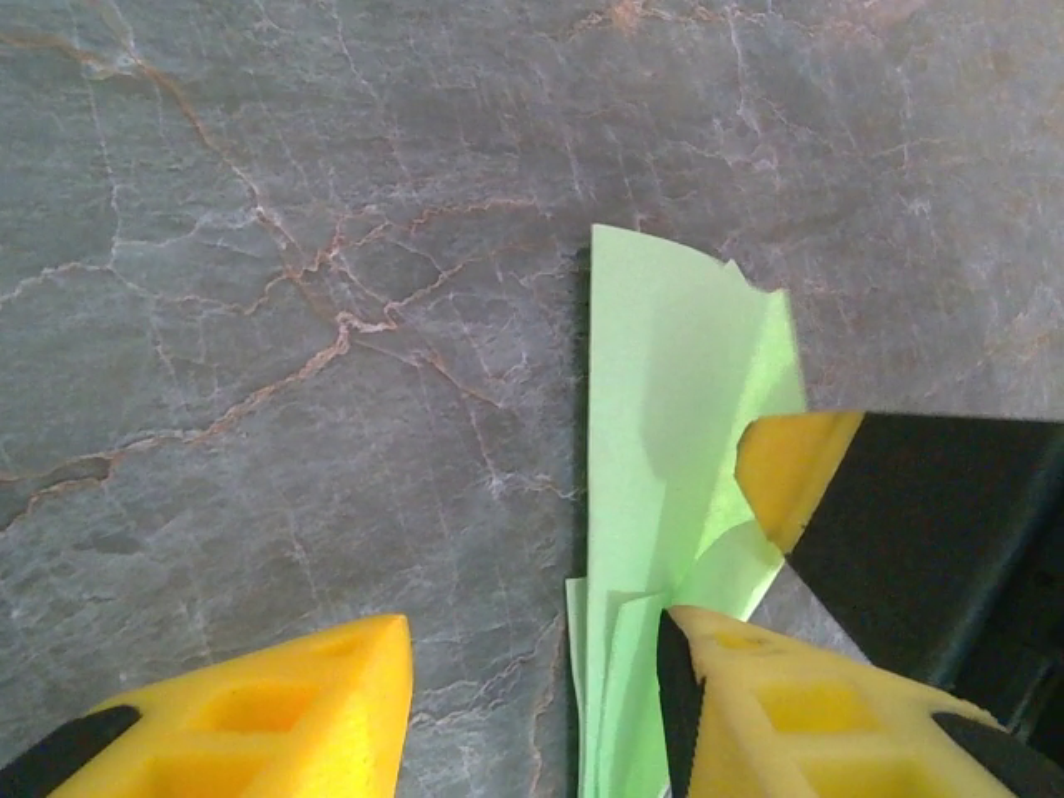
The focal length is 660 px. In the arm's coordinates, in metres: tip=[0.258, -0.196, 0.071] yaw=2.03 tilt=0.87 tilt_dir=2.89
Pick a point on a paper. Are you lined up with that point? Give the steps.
Paper: pixel (692, 348)
Spot straight below the gripper: (362, 600)
Gap right in the image ≈ 0.111 m
Gap up in the image ≈ 0.070 m
Image right, in the arm's axes = (cos(yaw), sin(yaw)) = (cos(2.03), sin(2.03)) = (-0.443, 0.896)
Image up, in the arm's axes = (-sin(yaw), cos(yaw)) = (-0.896, -0.443)
Move = gap right · image right + gap up · image up = 0.111 · (-0.443, 0.896) + 0.070 · (-0.896, -0.443) = (-0.112, 0.068) m
Target = tip + move = (0.258, -0.196) + (-0.112, 0.068) = (0.146, -0.128) m
Distance to move = √((-0.112)² + 0.068²) = 0.131 m
Lined up (within 0.02 m)? 0.131 ≥ 0.02, so no
